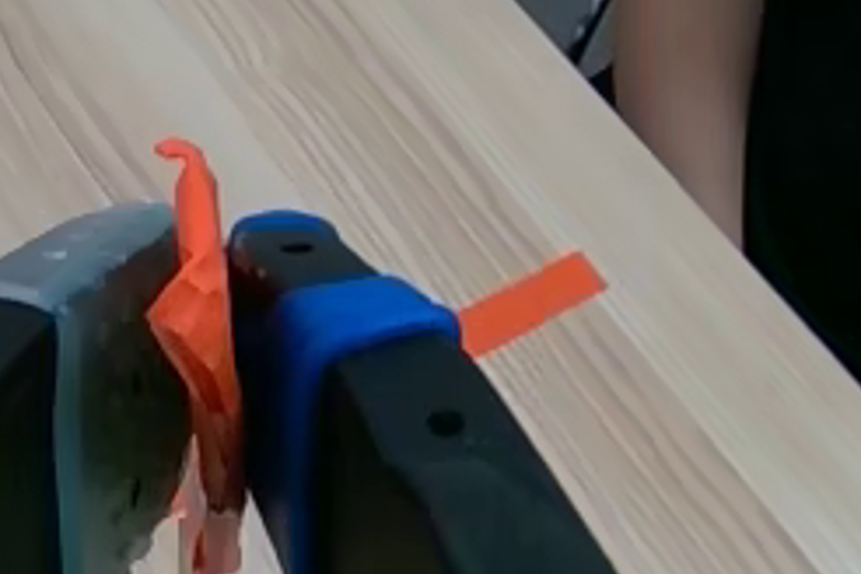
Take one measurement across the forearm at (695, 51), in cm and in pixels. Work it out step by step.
Physical size ≈ 7.3 cm
Endpoints: (618, 43), (754, 57)
Size in the image = √((754 − 618)² + (57 − 43)²) = 137 px
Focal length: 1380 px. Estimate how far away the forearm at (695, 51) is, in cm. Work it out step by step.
Depth = focal length × physical size ÷ size in the image = 1380 × 7.3 ÷ 137 = 73.5 cm
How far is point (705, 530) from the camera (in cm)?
48.8
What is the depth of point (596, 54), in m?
0.879
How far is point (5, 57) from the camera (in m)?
0.549
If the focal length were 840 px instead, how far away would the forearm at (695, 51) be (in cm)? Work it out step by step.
Depth = focal length × physical size ÷ size in the image = 840 × 7.3 ÷ 137 = 44.8 cm
